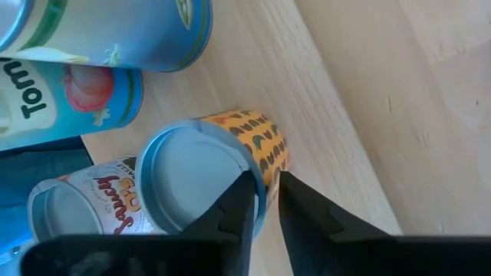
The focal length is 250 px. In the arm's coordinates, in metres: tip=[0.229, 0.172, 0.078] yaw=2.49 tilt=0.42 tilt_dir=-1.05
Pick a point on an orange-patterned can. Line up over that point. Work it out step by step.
Orange-patterned can: at (222, 165)
Going straight down, the gripper lands at: (270, 180)
Offset right in the picture ≈ -0.023 m
Offset up in the picture ≈ 0.004 m
Picture right, in the arm's axes = (cos(yaw), sin(yaw)) = (cos(2.49), sin(2.49)) = (-0.795, 0.606)
Picture up, in the arm's axes = (-sin(yaw), cos(yaw)) = (-0.606, -0.795)
Move = offset right × picture right + offset up × picture up = -0.023 × (-0.795, 0.606) + 0.004 × (-0.606, -0.795) = (0.016, -0.017) m
Goal = tip + move = (0.229, 0.172) + (0.016, -0.017) = (0.245, 0.155) m
Length of the move = √(0.016² + (-0.017)²) = 0.023 m
Lined up to begin with (within 0.02 m)? 0.023 ≥ 0.02, so no
